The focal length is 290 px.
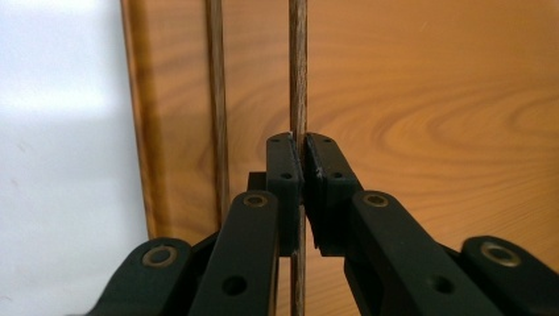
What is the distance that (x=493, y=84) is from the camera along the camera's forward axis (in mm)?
219

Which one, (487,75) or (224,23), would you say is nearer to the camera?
(224,23)

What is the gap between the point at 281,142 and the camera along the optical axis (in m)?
0.099

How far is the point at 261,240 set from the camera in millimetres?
60

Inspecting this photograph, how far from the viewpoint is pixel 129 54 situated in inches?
4.48

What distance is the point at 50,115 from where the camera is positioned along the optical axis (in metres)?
0.111

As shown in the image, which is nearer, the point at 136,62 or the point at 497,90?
the point at 136,62

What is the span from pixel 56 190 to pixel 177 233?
50mm

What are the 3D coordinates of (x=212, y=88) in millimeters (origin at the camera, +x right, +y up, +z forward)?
(-30, 32, 131)

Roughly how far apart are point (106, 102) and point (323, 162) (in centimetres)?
9.5

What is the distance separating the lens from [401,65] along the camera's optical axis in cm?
17.9

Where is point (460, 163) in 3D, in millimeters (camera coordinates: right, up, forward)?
(130, -4, 204)

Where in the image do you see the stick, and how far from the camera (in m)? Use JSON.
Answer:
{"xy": [298, 79], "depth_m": 0.097}

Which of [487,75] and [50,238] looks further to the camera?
[487,75]

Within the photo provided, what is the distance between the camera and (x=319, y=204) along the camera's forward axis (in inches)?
3.22

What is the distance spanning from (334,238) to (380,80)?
0.122 meters

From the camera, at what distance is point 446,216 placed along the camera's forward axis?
0.198m
